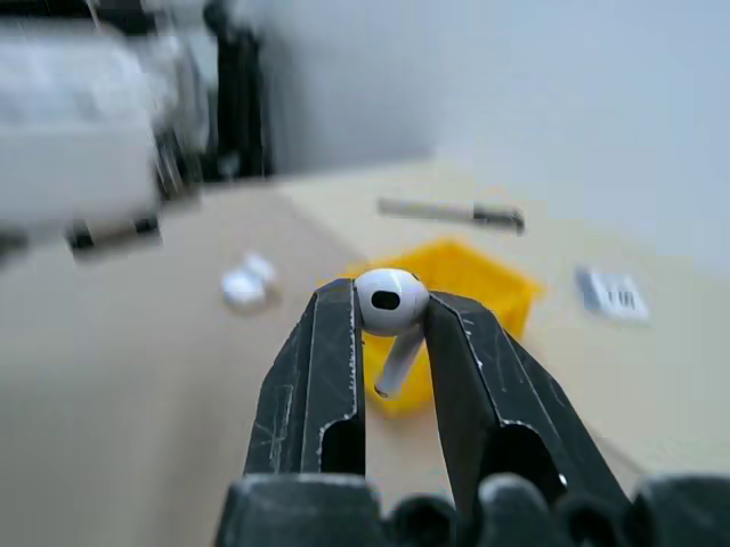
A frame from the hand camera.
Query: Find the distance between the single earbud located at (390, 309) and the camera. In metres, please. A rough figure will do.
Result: 0.09
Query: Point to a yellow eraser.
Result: no yellow eraser visible
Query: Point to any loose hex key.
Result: no loose hex key in view
